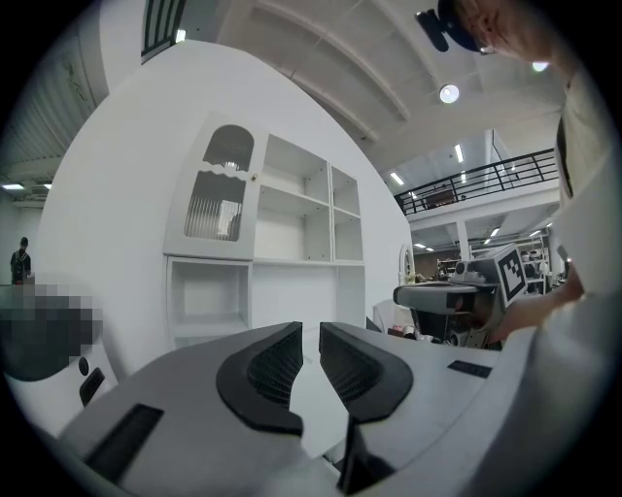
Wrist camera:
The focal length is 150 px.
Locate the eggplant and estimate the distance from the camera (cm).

There isn't an eggplant in this view.

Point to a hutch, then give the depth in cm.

(263, 281), 77 cm

